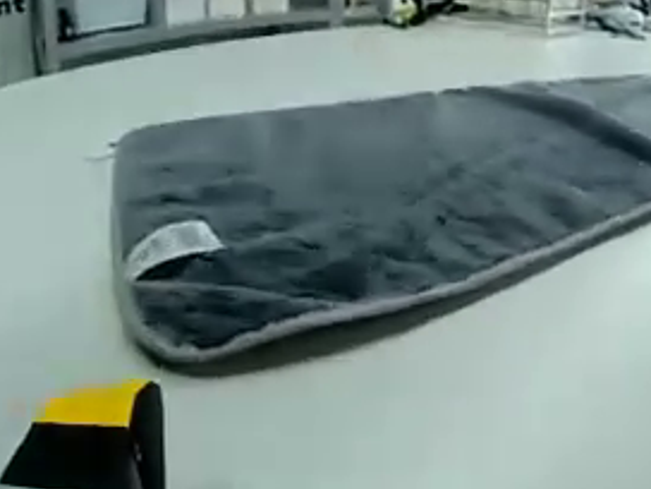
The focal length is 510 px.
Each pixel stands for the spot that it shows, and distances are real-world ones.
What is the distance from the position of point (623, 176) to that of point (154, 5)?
243.5 cm

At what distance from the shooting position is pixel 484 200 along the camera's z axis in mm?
290

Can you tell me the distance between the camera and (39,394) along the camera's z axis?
0.175 metres

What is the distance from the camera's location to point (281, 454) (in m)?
0.155

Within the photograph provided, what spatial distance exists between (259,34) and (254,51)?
2.150 metres

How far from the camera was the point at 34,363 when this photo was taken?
19.0 centimetres

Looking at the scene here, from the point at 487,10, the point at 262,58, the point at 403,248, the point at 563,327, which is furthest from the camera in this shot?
the point at 487,10

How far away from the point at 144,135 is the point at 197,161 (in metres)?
0.096

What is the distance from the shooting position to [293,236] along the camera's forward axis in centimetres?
26.1

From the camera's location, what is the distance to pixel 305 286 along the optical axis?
0.734ft

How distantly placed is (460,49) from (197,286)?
2.728 feet

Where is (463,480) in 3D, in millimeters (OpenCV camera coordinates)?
(38, 74, 140)

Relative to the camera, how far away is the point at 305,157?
37.2cm

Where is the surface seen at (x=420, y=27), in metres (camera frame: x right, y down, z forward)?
(0.246, -0.591, 1.281)

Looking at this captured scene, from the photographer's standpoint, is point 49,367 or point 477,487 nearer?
point 477,487

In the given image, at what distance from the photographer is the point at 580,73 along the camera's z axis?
69.1 cm

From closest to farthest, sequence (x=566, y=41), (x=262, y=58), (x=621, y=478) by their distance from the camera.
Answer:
(x=621, y=478)
(x=262, y=58)
(x=566, y=41)

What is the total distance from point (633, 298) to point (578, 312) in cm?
3.2

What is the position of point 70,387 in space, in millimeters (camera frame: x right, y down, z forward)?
(-104, 59, 180)

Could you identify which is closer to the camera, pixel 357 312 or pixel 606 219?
pixel 357 312

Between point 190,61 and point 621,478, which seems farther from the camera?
point 190,61

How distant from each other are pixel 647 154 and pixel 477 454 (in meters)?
0.308

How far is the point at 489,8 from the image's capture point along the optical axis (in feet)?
4.056
